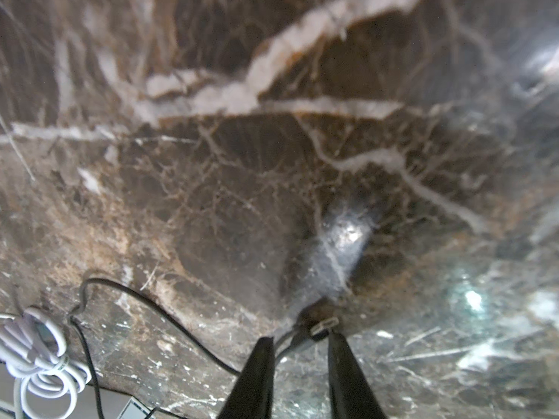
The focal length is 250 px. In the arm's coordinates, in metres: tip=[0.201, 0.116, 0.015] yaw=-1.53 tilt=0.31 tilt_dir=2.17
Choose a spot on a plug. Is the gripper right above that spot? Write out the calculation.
Plug: pixel (324, 324)
Where the gripper would land: (306, 334)
Error right in the image: about 0.006 m
Error up in the image: about 0.007 m
Image right, in the arm's axes = (cos(yaw), sin(yaw)) = (cos(-1.53), sin(-1.53)) = (0.041, -0.999)
Image up, in the arm's axes = (-sin(yaw), cos(yaw)) = (0.999, 0.041)
Move = error right * image right + error up * image up = 0.006 * (0.041, -0.999) + 0.007 * (0.999, 0.041) = (0.007, -0.006) m
New position = tip + move = (0.201, 0.116) + (0.007, -0.006) = (0.208, 0.110) m
Length of the move = sqrt(0.007^2 + (-0.006)^2) = 0.009 m
Lined up (within 0.02 m)? 0.009 < 0.02, so yes
